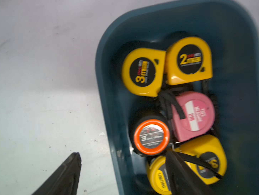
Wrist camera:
1. The gripper must shift which way to line up with the storage box at [238, 74], left or right?
right
2. How much farther forward along the tool axis is the storage box at [238, 74] than the fingertips?
around 6.7 cm
